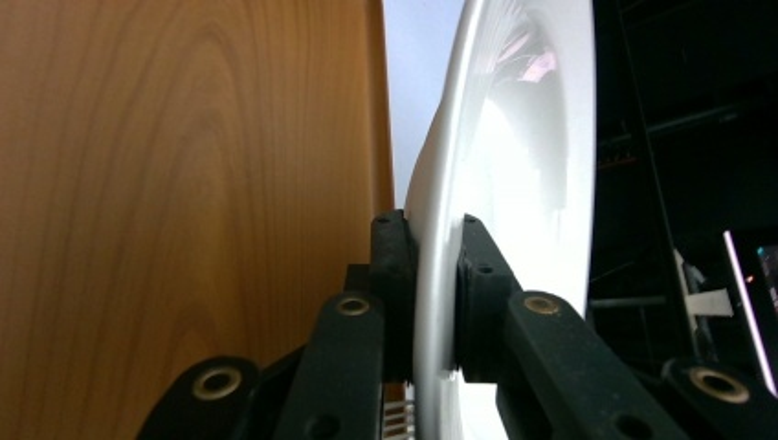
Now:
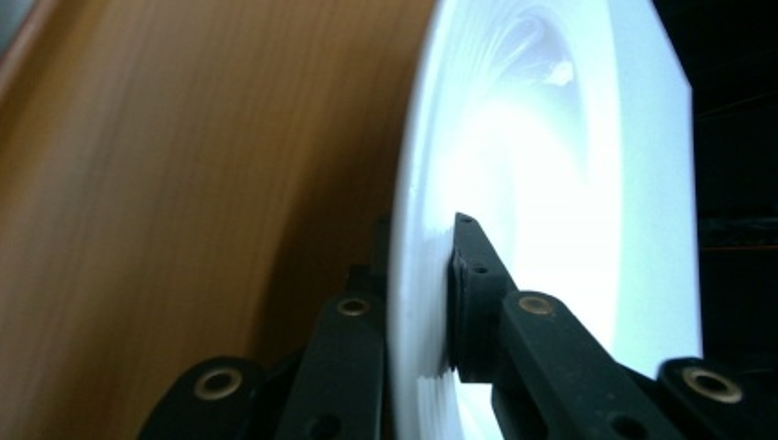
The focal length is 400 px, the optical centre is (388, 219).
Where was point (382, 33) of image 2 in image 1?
out of view
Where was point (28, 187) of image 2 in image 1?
out of view
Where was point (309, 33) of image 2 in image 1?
out of view
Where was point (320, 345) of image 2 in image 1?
on the gripper
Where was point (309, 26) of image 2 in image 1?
out of view
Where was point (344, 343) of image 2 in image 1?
on the gripper
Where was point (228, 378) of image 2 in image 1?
on the gripper
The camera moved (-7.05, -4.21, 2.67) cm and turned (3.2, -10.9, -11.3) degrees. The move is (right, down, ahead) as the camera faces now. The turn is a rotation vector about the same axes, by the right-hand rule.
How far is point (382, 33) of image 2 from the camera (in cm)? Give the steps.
Match in image 1: out of view, so can't triangulate
Depth by eye: about 15.3 cm
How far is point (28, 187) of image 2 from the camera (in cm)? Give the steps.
Match in image 1: out of view, so can't triangulate
Depth by eye: about 8.1 cm
